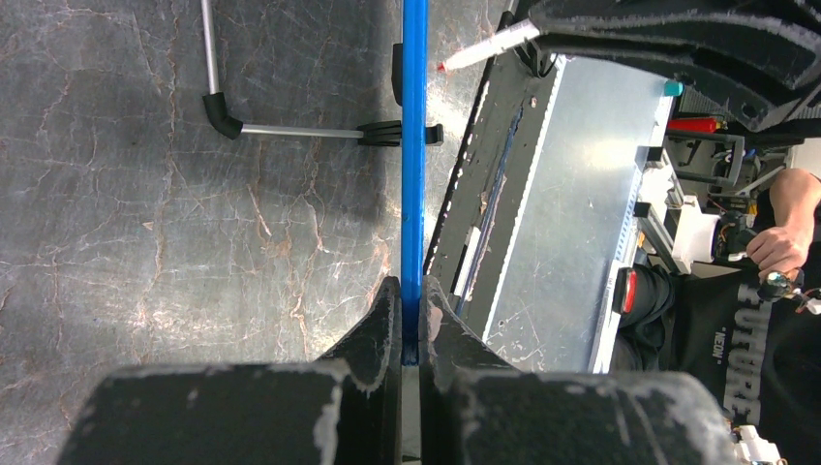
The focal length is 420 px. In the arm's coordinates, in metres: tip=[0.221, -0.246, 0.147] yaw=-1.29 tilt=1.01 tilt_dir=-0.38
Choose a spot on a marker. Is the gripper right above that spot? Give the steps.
Marker: pixel (523, 31)
Spot straight below the gripper: (247, 240)
Error right in the picture ≈ 0.102 m
Error up in the picture ≈ 0.113 m
Picture right, in the arm's axes = (cos(yaw), sin(yaw)) = (cos(-1.29), sin(-1.29)) = (0.277, -0.961)
Picture up, in the arm's axes = (-sin(yaw), cos(yaw)) = (0.961, 0.277)
Move = error right · picture right + error up · picture up = 0.102 · (0.277, -0.961) + 0.113 · (0.961, 0.277) = (0.137, -0.067) m
Target = tip + move = (0.221, -0.246) + (0.137, -0.067) = (0.358, -0.313) m
Distance to move = √(0.137² + (-0.067)²) = 0.153 m
Lined up (within 0.02 m)? 0.153 ≥ 0.02, so no
